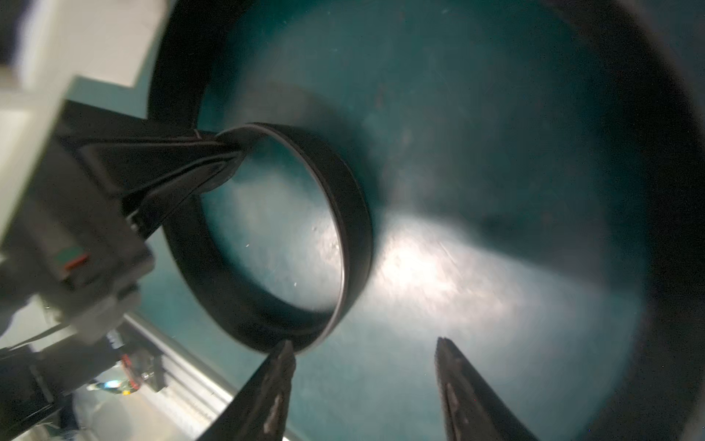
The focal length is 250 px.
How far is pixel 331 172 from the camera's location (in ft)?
0.45

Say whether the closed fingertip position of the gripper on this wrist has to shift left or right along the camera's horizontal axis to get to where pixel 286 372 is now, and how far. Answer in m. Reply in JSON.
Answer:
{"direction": "left", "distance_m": 0.024}

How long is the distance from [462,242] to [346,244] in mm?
63

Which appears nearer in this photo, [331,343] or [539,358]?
[539,358]

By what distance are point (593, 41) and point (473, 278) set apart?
0.11 m

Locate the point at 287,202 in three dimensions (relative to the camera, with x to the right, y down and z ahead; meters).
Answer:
(-0.050, -0.010, 0.182)

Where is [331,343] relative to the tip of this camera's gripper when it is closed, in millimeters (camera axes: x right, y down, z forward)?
(-20, 42, 99)

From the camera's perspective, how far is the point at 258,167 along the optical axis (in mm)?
186

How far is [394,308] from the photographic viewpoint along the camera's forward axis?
162 millimetres

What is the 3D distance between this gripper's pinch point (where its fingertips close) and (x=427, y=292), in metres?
0.07

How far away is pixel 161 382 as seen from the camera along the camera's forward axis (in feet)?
1.12

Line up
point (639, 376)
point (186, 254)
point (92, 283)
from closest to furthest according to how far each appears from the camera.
point (92, 283) → point (639, 376) → point (186, 254)

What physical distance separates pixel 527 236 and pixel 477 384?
0.08m

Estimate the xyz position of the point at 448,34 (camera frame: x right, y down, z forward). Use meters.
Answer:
(0.044, -0.080, 0.117)

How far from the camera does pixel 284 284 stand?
0.664 ft

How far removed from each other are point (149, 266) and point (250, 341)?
4.24 inches

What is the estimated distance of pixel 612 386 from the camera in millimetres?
120

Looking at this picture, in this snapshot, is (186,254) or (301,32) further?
(186,254)

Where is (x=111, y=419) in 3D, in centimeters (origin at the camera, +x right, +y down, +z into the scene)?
(-49.8, 38.6, 50.3)

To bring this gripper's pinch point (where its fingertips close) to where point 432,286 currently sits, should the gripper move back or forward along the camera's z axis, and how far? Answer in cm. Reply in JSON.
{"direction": "forward", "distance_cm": 5.3}

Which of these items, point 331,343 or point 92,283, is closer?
point 92,283

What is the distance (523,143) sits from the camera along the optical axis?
0.11m

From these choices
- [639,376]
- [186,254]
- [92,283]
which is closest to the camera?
[92,283]

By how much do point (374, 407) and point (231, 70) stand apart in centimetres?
25.6

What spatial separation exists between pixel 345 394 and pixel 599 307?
176 mm

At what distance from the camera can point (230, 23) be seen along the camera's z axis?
0.17 m

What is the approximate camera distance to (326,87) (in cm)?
14.9
